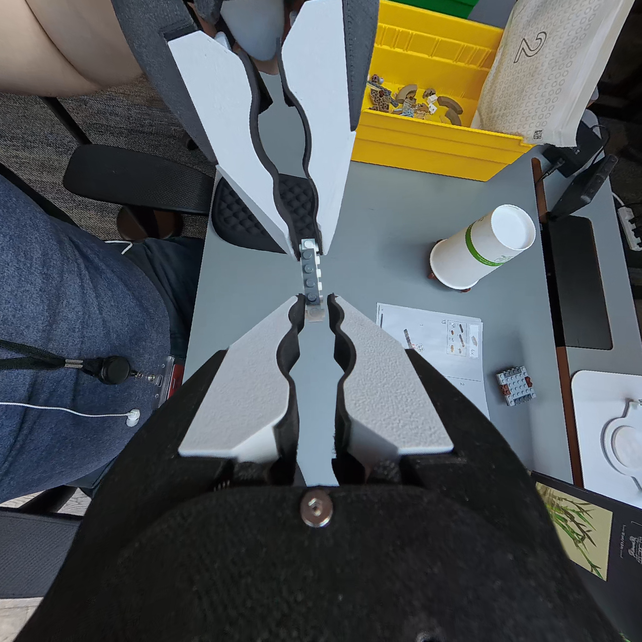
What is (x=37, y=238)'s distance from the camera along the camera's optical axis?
0.251 meters

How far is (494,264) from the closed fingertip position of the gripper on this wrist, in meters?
0.318

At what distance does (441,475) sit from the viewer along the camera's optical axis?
5.9cm

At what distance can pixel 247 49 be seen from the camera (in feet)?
0.401

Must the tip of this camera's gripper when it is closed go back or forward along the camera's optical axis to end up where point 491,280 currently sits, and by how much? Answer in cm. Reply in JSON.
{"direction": "forward", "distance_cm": 30.6}

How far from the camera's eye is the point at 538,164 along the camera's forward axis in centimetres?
53.0

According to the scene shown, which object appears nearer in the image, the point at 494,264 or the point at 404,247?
the point at 494,264

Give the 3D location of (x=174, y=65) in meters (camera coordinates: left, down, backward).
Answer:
(0.055, -0.096, -0.102)

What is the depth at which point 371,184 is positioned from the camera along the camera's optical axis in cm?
46.4

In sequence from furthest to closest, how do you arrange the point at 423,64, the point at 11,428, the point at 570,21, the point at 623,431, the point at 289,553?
the point at 423,64
the point at 623,431
the point at 570,21
the point at 11,428
the point at 289,553

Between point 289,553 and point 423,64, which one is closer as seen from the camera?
point 289,553

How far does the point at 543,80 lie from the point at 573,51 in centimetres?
3.4

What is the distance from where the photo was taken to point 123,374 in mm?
308

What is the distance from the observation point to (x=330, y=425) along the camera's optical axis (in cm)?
37.4

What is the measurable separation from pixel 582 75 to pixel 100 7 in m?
0.515

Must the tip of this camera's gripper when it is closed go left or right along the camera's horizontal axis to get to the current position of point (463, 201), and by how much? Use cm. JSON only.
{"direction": "right", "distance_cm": 25.8}

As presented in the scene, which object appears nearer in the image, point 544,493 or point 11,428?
point 11,428

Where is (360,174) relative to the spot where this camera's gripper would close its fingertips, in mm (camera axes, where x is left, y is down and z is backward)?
(-70, -240, -311)

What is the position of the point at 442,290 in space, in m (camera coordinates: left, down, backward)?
(-0.199, -0.050, -0.442)

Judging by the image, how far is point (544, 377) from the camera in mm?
437

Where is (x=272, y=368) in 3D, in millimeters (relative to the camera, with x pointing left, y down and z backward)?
(16, 15, -87)

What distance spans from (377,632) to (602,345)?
2.106ft

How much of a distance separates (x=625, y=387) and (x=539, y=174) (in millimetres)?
413

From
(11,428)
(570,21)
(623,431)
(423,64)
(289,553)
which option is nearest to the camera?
(289,553)

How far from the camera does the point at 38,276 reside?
0.246 meters

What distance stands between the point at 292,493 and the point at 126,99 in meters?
1.799

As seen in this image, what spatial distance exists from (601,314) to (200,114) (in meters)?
0.663
